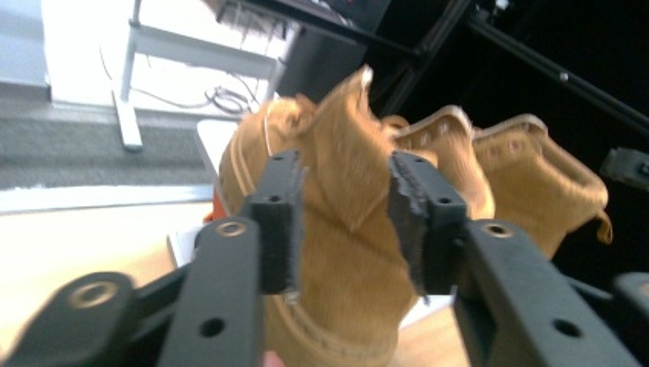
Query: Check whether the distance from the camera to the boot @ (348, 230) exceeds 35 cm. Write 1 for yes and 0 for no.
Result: 0
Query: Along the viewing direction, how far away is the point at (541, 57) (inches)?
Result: About 43 in from the camera.
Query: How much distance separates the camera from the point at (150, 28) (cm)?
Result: Its depth is about 143 cm.
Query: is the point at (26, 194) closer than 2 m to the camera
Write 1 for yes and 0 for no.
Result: 1
